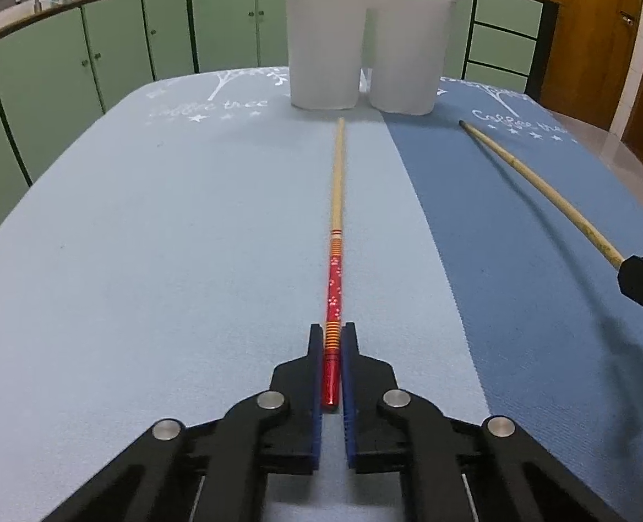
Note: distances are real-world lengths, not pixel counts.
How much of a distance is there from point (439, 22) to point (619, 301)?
0.255m

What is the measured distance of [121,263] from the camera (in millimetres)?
159

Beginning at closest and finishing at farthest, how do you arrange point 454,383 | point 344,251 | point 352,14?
1. point 454,383
2. point 344,251
3. point 352,14

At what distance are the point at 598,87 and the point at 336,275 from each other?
2.824 meters

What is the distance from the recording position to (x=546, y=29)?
115.7 centimetres

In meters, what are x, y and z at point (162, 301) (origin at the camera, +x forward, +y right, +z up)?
(0.143, -0.073, -0.019)

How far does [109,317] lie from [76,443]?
0.063m

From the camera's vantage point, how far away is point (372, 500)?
8.8cm

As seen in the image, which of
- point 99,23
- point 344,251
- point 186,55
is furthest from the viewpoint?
point 186,55

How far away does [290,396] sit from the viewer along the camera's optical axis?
8.6 cm

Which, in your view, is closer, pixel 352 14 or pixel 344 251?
pixel 344 251

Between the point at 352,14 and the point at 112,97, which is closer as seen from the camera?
the point at 352,14

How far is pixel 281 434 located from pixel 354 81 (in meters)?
0.294

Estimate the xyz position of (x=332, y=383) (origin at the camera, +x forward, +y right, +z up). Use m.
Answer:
(0.115, 0.004, -0.044)

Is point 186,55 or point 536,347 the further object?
point 186,55

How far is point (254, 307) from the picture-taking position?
0.143 metres

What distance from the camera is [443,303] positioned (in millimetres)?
144

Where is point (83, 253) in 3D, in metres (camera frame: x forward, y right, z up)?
(0.164, -0.141, 0.003)

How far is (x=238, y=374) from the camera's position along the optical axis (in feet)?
0.396

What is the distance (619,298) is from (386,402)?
170mm

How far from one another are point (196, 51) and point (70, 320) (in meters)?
2.268

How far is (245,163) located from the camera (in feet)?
0.736

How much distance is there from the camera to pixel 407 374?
0.397 feet
